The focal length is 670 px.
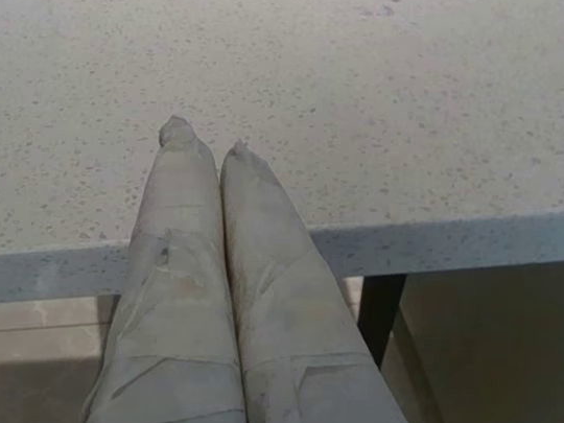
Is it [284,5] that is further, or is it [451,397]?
[451,397]

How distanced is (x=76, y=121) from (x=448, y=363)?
98.5 cm

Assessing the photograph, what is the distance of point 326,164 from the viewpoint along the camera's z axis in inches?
14.83

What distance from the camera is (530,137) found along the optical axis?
1.336ft

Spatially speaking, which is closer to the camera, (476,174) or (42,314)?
(476,174)

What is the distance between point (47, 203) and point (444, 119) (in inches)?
9.15

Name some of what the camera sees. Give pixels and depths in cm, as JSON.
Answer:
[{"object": "counter", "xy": [324, 46], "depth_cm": 45.8}]

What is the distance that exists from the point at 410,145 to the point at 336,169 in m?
0.048

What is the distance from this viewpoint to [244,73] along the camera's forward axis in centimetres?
42.8

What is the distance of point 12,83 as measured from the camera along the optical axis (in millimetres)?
402

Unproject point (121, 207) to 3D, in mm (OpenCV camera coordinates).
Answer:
(-83, -2, 340)

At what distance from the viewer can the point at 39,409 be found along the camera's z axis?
123.5 cm

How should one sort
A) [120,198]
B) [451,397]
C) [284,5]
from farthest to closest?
1. [451,397]
2. [284,5]
3. [120,198]

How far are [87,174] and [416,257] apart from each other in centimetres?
17.9

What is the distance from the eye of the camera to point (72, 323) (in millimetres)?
1376

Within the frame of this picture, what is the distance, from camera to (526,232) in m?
0.374

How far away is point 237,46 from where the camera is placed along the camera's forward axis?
451 millimetres

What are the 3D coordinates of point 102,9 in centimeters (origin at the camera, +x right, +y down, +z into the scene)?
(-12.9, -14.5, 47.1)
